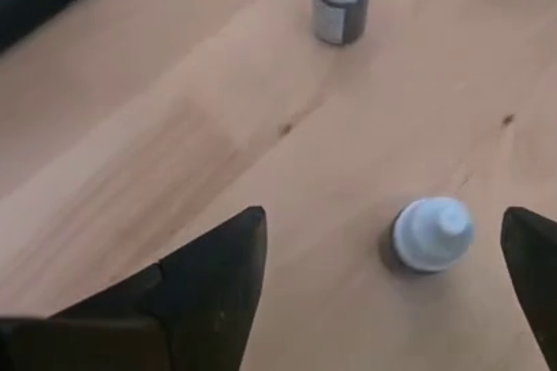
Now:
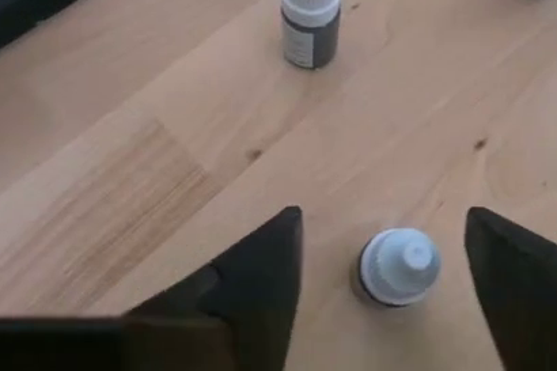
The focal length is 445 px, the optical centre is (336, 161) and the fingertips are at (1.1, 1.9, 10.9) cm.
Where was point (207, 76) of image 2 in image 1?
[237, 53]
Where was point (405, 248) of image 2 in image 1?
[439, 215]
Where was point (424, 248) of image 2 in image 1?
[459, 214]
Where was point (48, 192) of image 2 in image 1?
[83, 170]
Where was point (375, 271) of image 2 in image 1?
[408, 238]
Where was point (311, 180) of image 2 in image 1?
[341, 154]
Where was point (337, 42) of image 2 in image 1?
[366, 18]
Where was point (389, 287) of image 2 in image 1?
[422, 254]
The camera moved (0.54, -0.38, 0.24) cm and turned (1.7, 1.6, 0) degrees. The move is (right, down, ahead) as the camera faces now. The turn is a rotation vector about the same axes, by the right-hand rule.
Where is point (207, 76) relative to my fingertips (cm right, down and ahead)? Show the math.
Match in image 1: (237, 53)
Lens distortion: small
Without the rotation = (237, 53) rotated by (-1.7, -1.6, 0) degrees = (225, 66)
Disparity in x = 225 - 207 = 18 px
Pixels from centre = 225 - 336 = -111 px
Depth = (focal length × move right - pixels from centre × move ahead) / disparity = (445 × 0.54 - (-111) × 0.24) / 18 = (240.3 - (-26.64)) / 18 = 266.94 / 18 = 14.8 cm
Right of the camera = (x - centre x) × depth / focal length = (207 - 336) × 14.8 / 445 = -4.3 cm
Down from the camera = (y - centre y) × depth / focal length = (76 - 161) × 14.8 / 445 = -2.8 cm
From the fingertips = (right, down, depth) - fingertips = (-4.3, -2.8, 14.8) - (1.1, 1.9, 10.9) = (-5.4, -4.7, 3.9) cm
Between the fingers? no
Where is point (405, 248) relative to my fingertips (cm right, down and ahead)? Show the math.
Match in image 1: (439, 215)
Lens distortion: small
Without the rotation = (439, 215) rotated by (-1.7, -1.6, 0) degrees = (426, 228)
Disparity in x = 426 - 405 = 21 px
Pixels from centre = 426 - 336 = 90 px
Depth = (focal length × move right - pixels from centre × move ahead) / disparity = (445 × 0.54 - 90 × 0.24) / 21 = (240.3 - 21.6) / 21 = 218.7 / 21 = 10.4 cm
Right of the camera = (x - centre x) × depth / focal length = (405 - 336) × 10.4 / 445 = 1.6 cm
Down from the camera = (y - centre y) × depth / focal length = (248 - 161) × 10.4 / 445 = 2.0 cm
From the fingertips = (right, down, depth) - fingertips = (1.6, 2.0, 10.4) - (1.1, 1.9, 10.9) = (0.5, 0.1, -0.5) cm
Between the fingers? yes
